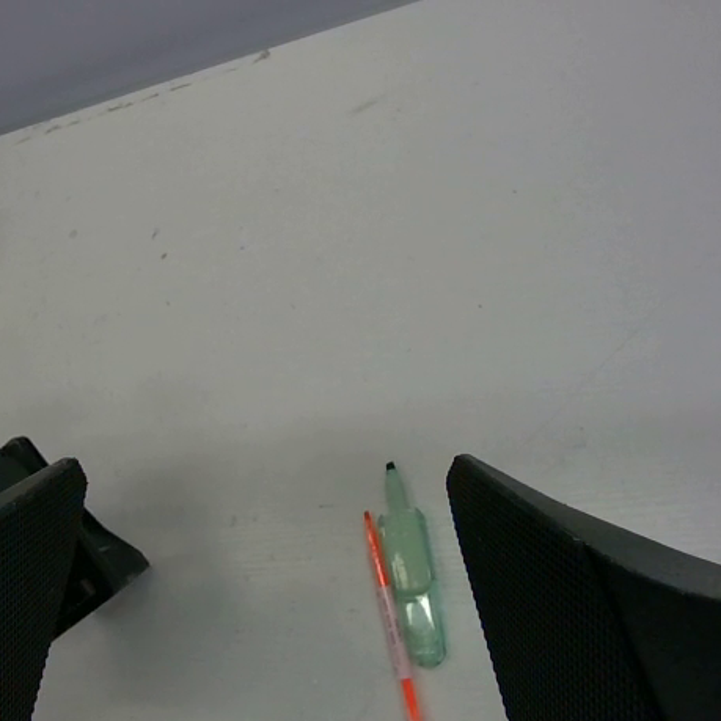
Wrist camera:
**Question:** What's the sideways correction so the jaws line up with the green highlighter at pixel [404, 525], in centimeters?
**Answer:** 7.7 centimeters right

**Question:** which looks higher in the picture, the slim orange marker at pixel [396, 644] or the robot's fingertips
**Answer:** The robot's fingertips

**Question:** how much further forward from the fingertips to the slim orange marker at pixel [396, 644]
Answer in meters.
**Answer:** 0.025 meters

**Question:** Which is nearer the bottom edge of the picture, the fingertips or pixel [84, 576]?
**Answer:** Pixel [84, 576]

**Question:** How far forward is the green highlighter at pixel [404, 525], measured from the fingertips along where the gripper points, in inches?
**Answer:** 3.2 inches

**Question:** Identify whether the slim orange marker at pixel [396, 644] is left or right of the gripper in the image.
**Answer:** Right

